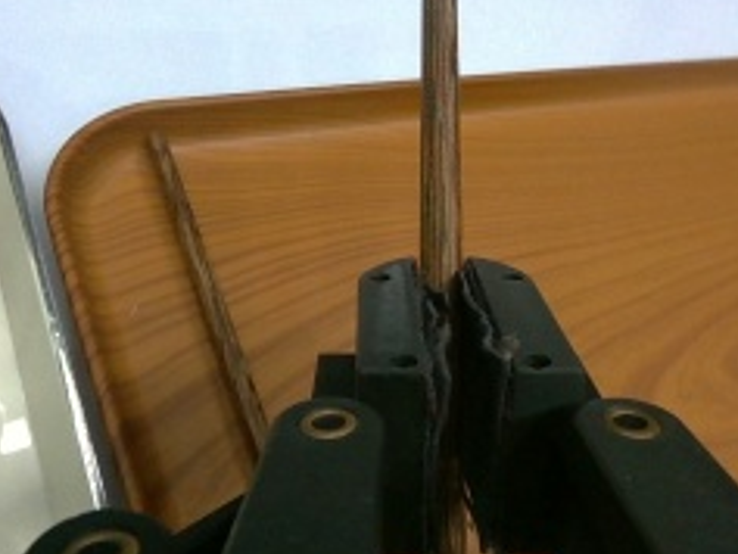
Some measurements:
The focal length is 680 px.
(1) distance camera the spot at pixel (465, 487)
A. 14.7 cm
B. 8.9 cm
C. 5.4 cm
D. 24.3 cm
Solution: B. 8.9 cm
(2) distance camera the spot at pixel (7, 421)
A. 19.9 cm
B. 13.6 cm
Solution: B. 13.6 cm
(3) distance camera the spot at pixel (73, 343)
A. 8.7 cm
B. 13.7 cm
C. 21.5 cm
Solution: B. 13.7 cm
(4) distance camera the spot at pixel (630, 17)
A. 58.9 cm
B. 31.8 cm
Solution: B. 31.8 cm
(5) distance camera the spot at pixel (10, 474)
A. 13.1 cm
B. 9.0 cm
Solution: A. 13.1 cm
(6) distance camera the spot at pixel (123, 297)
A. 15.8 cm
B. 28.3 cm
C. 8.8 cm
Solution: A. 15.8 cm
